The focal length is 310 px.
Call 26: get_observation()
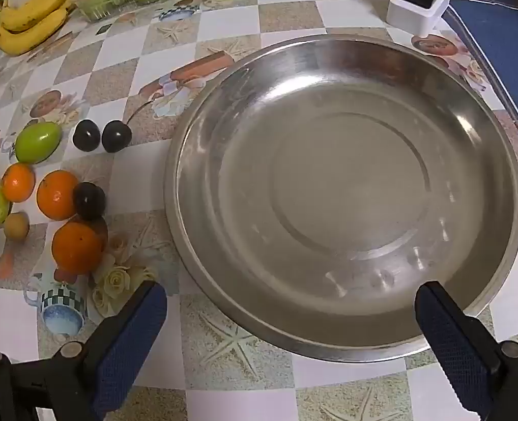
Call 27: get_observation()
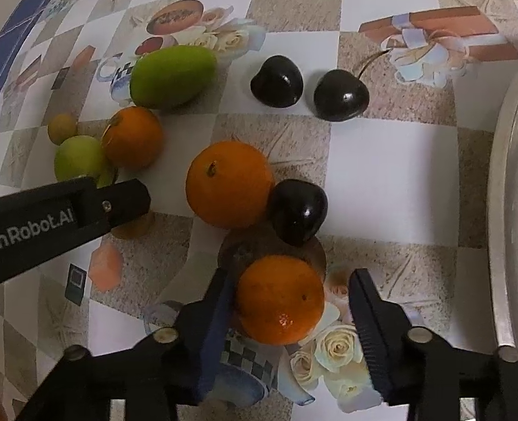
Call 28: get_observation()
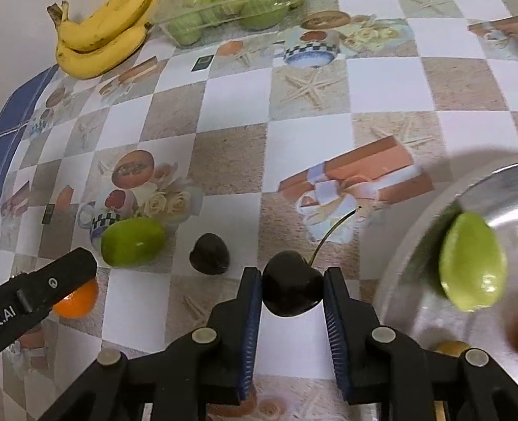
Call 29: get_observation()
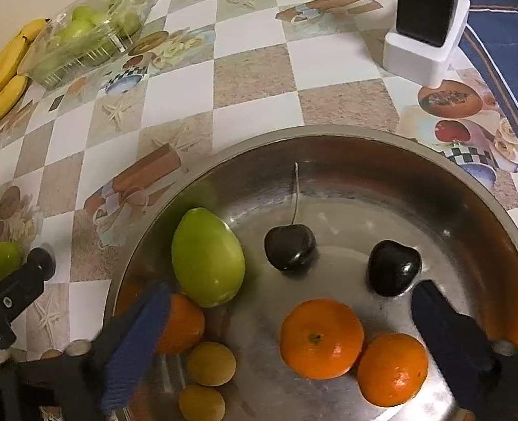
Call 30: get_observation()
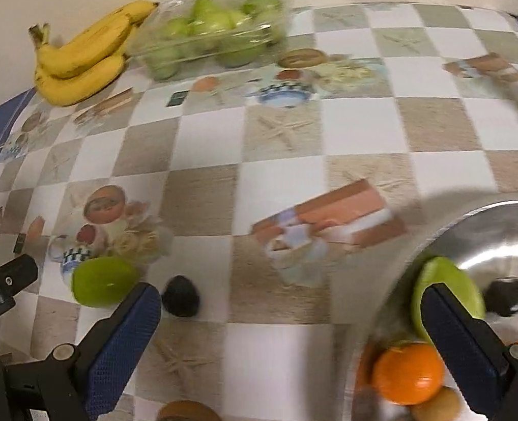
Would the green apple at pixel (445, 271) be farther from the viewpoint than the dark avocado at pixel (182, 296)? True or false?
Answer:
false
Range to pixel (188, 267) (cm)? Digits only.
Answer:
21.6
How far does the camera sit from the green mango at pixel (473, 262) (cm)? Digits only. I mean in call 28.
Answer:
12.9
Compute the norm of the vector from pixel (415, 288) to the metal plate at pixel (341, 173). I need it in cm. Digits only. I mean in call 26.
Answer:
9.2
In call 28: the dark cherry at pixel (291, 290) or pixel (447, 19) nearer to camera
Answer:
dark cherry at pixel (291, 290)
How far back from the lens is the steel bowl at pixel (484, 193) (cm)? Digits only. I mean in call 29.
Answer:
12.9
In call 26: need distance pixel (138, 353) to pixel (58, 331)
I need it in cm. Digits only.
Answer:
16.2
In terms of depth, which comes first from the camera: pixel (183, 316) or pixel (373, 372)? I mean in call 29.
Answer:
pixel (373, 372)
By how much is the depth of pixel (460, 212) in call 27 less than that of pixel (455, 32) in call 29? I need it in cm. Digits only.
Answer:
4.9
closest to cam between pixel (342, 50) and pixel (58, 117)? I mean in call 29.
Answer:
pixel (342, 50)
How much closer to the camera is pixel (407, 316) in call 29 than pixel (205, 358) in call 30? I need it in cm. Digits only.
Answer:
3.5
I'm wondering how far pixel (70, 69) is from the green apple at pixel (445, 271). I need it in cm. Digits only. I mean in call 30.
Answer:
46.1
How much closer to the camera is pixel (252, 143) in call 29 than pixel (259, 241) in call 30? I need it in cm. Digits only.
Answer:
4.0
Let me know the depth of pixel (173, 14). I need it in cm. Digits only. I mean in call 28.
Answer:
27.2
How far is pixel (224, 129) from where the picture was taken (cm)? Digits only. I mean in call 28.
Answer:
25.4
